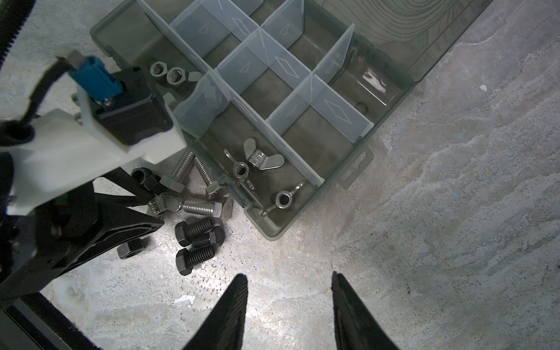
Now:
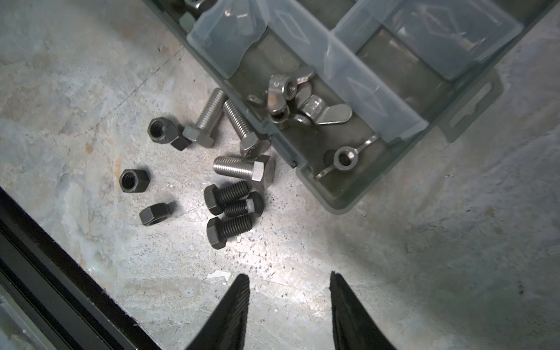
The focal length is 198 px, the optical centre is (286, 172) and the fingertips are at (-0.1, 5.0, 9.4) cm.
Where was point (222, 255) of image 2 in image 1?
[188, 281]
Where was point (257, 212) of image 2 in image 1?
[218, 242]
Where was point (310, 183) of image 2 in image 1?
[254, 219]
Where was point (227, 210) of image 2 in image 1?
[194, 242]
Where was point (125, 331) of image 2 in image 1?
out of view
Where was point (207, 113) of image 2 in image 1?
[181, 165]
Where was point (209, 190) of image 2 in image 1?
[179, 225]
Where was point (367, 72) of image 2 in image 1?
[288, 147]
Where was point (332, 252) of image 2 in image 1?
[278, 272]
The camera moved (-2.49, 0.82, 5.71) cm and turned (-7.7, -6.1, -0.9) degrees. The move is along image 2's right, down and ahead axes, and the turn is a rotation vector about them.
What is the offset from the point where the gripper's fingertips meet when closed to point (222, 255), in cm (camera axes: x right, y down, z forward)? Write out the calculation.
Same point in image 1: (188, 281)
Lens distortion: small, but non-square pixels can throw off triangulation
Depth by eye ~ 17.5 cm
Right of the camera ~ -5.7 cm
Down from the camera ~ 6.9 cm
From the fingertips = (right, down, depth) - fingertips = (-5.7, 6.9, 17.5) - (-0.1, 5.0, 9.4) = (-5.6, 1.9, 8.1) cm
Would the fingertips close on that exact spot? no
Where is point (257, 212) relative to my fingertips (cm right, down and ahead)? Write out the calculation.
Same point in image 1: (218, 242)
Lens distortion: small
Without the rotation = (218, 242) rotated by (7.7, 6.1, 0.9) degrees = (242, 211)
Disparity in x = 242 - 257 = -15 px
Pixels from centre = 242 - 286 = -44 px
Depth = (focal length * move right - pixels from centre * move ahead) / disparity = (198 * (-2.49) - (-44) * 5.71) / (-15) = (-493.02 - (-251.24)) / (-15) = -241.78 / (-15) = 16.1 cm
Right of the camera ~ -2.4 cm
Down from the camera ~ 3.0 cm
From the fingertips = (right, down, depth) - fingertips = (-2.4, 3.0, 16.1) - (-0.1, 5.0, 9.4) = (-2.3, -2.0, 6.7) cm
Would the fingertips close on that exact spot? no
